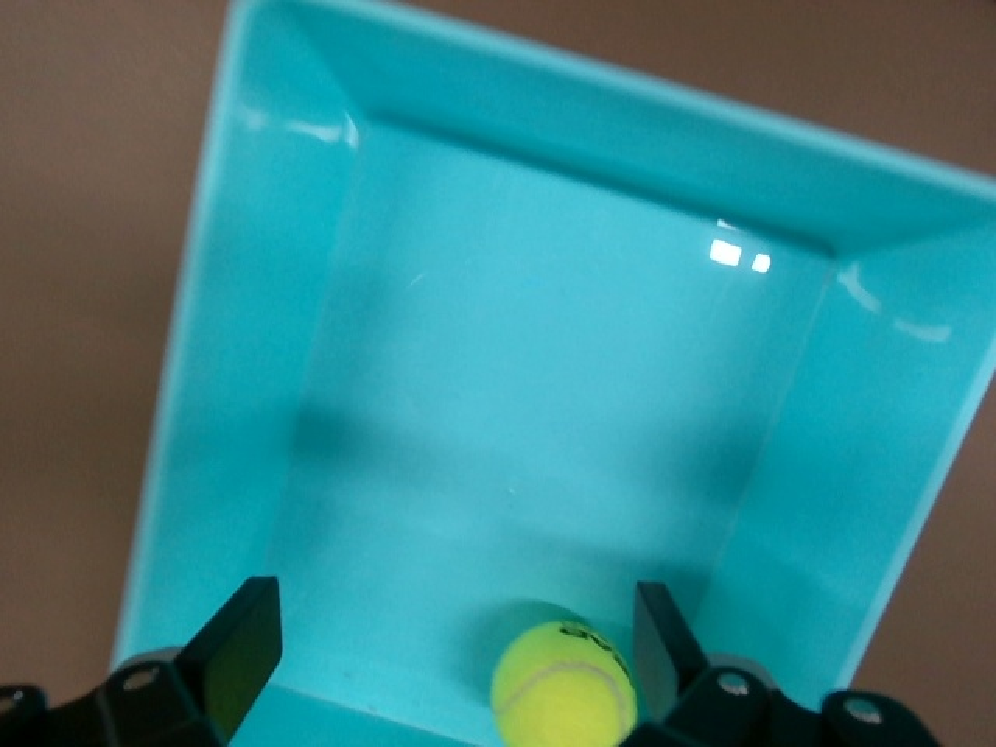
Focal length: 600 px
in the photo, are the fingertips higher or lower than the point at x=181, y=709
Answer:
Higher
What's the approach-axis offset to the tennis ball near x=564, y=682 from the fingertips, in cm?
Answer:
6.7 cm
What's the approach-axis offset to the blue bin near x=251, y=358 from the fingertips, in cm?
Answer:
8.2 cm
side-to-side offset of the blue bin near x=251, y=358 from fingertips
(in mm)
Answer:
88 mm to the left
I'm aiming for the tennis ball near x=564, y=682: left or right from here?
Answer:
Right
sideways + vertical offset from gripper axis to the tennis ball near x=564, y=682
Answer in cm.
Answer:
3.6 cm to the right, 7.1 cm down
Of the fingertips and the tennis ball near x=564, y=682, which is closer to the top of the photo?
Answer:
The fingertips
